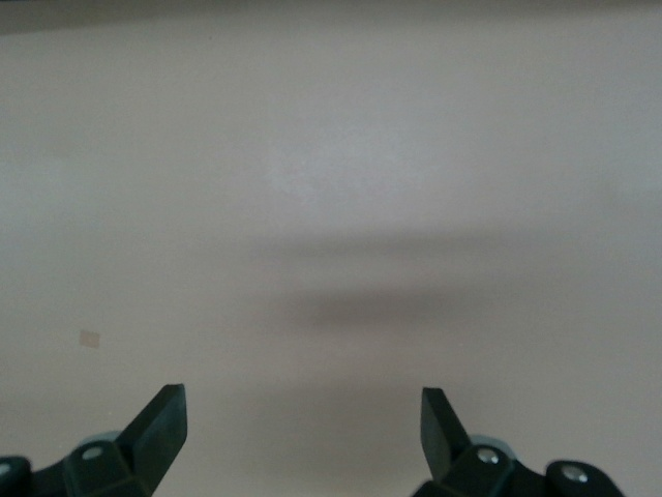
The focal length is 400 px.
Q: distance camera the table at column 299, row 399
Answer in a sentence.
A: The depth at the table at column 299, row 399 is 567 mm.
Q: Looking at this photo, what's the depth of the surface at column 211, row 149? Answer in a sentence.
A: The depth of the surface at column 211, row 149 is 537 mm.
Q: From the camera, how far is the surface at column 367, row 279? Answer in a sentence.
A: From the viewpoint of this photo, the surface at column 367, row 279 is 543 mm away.
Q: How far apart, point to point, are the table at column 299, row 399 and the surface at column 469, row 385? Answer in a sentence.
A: The vector from the table at column 299, row 399 to the surface at column 469, row 385 has a length of 237 mm.
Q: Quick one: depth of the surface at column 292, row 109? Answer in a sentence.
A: Relative to the camera, the surface at column 292, row 109 sits at a depth of 525 mm.
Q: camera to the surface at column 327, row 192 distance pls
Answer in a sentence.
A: In camera coordinates, the surface at column 327, row 192 has a depth of 534 mm.
